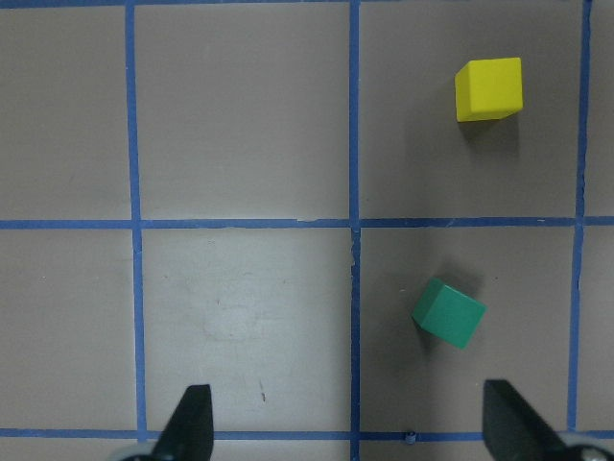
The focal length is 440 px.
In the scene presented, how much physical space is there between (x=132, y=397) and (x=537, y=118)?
1.765 feet

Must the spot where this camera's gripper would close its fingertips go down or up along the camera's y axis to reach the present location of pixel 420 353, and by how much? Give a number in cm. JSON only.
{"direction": "down", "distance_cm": 7.7}

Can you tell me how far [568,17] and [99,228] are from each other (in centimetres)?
55.0

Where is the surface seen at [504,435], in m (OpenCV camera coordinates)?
(0.056, 0.059, 0.129)

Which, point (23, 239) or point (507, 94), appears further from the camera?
point (23, 239)

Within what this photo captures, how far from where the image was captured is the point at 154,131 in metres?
0.480

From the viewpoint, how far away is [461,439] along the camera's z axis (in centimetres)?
49.8

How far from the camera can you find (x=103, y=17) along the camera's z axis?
473mm

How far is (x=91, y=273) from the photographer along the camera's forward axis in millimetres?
491

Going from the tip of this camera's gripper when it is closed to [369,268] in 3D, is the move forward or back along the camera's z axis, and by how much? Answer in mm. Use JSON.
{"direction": "forward", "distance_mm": 326}

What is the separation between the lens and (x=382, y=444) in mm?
499

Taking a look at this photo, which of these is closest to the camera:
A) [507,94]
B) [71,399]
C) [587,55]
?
[507,94]

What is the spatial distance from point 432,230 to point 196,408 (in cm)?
39.4

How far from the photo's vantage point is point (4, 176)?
0.486m

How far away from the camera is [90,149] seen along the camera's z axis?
18.99 inches

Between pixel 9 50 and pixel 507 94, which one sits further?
pixel 9 50

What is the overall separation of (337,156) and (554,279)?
0.273 meters

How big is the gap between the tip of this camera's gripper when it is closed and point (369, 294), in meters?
0.332

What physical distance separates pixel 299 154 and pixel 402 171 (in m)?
0.112

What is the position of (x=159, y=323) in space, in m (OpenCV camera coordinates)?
(-0.166, 0.101, 0.494)

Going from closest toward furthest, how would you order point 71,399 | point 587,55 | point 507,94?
point 507,94
point 587,55
point 71,399

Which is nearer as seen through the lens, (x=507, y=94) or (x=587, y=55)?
(x=507, y=94)

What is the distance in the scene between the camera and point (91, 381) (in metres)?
0.500

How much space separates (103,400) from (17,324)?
12.8 cm

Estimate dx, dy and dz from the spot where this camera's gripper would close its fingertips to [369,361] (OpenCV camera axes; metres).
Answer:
(0.054, 0.086, 0.333)

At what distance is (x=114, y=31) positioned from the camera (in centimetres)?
47.4

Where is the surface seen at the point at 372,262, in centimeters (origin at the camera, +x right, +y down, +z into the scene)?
(6.9, 3.3, 48.6)
